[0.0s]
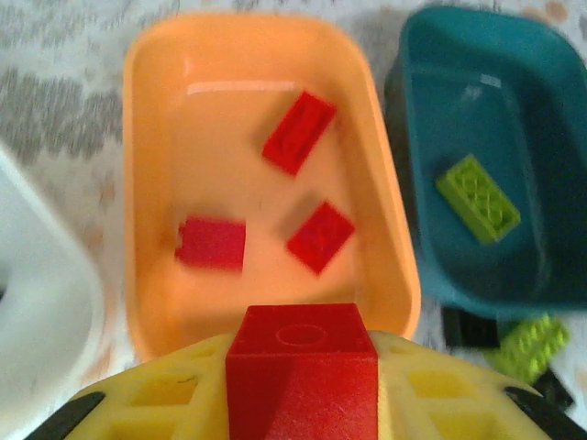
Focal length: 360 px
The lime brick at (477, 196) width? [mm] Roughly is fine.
roughly 39 mm

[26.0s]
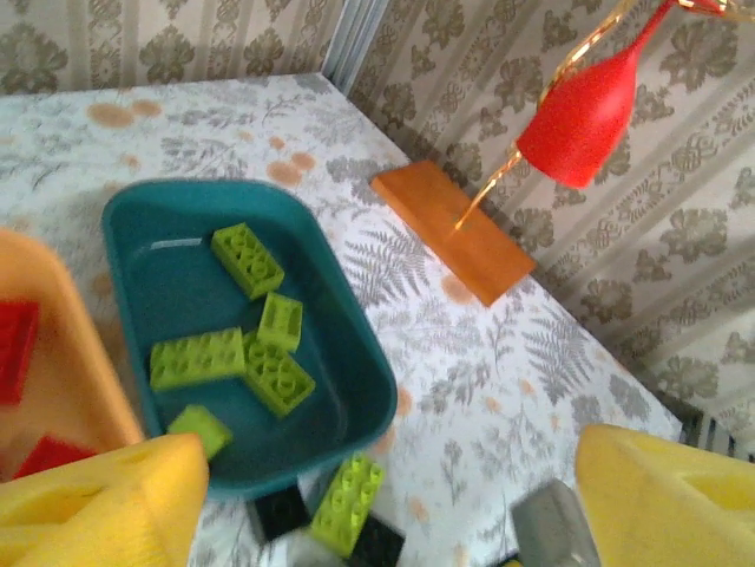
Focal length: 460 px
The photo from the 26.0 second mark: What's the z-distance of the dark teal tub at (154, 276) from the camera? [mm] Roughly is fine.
Roughly 371 mm.

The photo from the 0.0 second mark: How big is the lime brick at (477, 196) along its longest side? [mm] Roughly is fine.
It's about 68 mm long.

